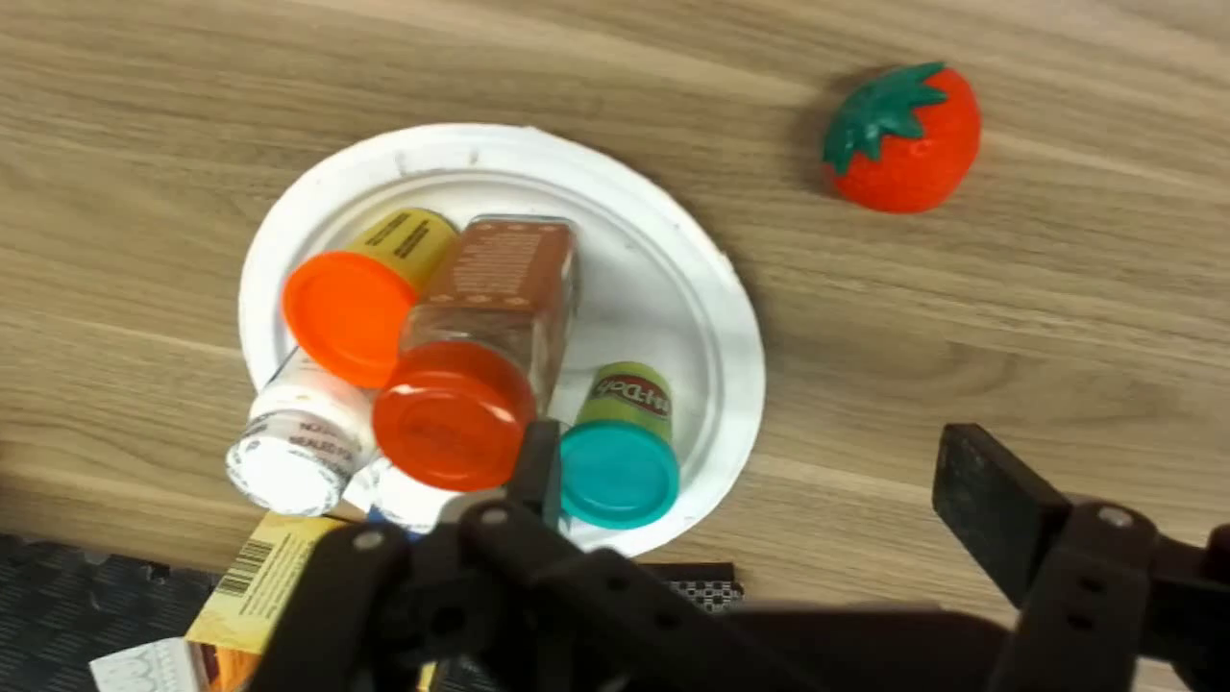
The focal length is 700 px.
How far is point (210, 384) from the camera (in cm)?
33.4
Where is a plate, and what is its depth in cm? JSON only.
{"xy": [662, 299], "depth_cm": 28.2}
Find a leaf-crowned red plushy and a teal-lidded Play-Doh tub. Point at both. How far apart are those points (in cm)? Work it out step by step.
Leaf-crowned red plushy: pixel (908, 143), depth ≈ 20.1 cm
Teal-lidded Play-Doh tub: pixel (619, 471), depth ≈ 26.4 cm
Difference across the image ≈ 13.3 cm
Depth difference = 26.4 − 20.1 = 6.3 cm
Total distance = √(difference across the image² + depth difference²) = √(13.3² + 6.3²) = 14.7 cm
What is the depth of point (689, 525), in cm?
32.3
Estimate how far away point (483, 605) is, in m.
0.11
